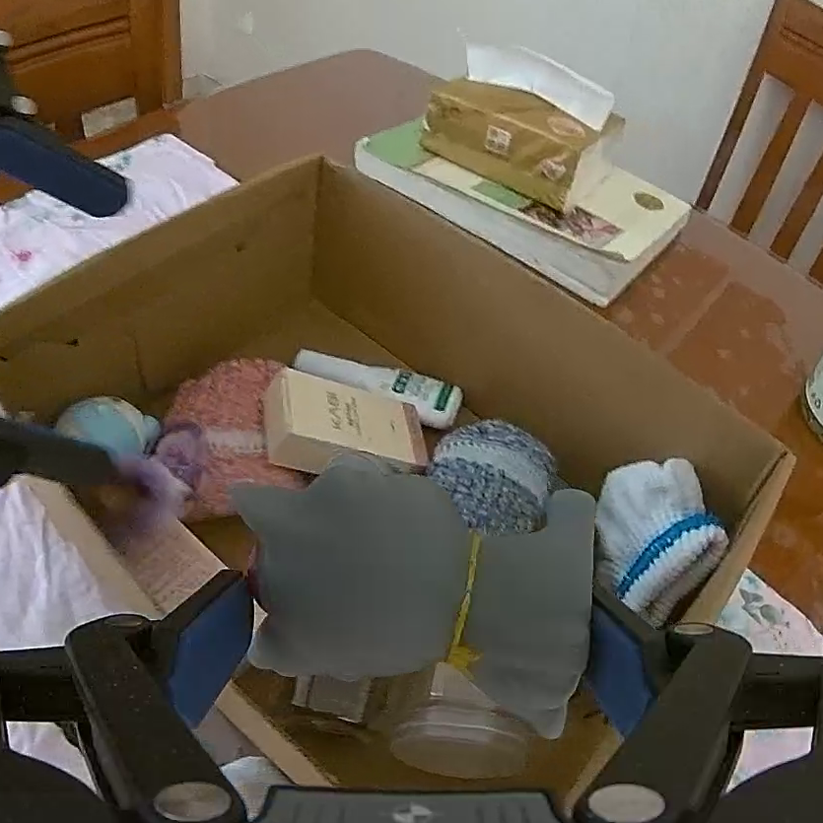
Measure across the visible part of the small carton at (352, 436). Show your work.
Real size ~ 8.3 cm
Opposite edges: (263, 411), (427, 458)
Apparent size = sqrt((427 - 263)**2 + (458 - 411)**2) = 171 px
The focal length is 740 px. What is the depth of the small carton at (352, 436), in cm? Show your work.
Distance = focal length * real size / apparent size = 740 * 8.3 / 171 = 35.9 cm
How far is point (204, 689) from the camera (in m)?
0.102
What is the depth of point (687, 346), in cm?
48.0
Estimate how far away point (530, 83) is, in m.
0.512
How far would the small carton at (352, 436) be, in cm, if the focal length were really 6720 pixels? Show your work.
Distance = focal length * real size / apparent size = 6720 * 8.3 / 171 = 326.2 cm
